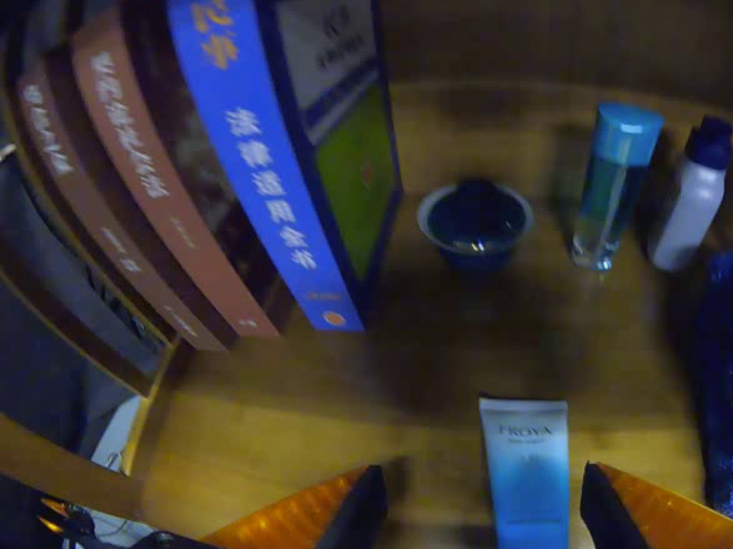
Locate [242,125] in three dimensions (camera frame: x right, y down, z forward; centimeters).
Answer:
(-6.2, -7.8, 17.3)

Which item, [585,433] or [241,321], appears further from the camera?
[241,321]

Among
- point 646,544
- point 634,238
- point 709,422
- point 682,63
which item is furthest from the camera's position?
point 634,238

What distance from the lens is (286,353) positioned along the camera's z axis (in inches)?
11.46

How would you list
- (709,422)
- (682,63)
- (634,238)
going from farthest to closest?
(634,238) → (682,63) → (709,422)

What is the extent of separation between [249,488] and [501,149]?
33.3 centimetres

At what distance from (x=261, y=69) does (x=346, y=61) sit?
3.85 inches

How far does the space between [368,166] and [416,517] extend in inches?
10.32

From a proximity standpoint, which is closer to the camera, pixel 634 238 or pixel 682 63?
pixel 682 63

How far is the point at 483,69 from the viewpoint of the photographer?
251 mm

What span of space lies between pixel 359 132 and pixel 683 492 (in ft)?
1.081

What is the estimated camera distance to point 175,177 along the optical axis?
0.191 m

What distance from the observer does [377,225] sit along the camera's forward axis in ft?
1.043

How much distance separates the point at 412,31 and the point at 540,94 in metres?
0.107

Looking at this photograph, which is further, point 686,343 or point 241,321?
point 241,321

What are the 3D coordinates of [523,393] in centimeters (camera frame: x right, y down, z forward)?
(9.2, 8.3, 22.3)

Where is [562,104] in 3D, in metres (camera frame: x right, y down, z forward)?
(0.131, -0.150, 0.253)

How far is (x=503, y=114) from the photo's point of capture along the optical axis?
0.903 feet

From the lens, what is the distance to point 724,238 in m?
0.265

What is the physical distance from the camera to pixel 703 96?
0.640 ft

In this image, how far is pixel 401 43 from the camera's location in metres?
0.251

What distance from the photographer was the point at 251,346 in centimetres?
30.4

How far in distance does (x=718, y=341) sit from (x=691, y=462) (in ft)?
0.284
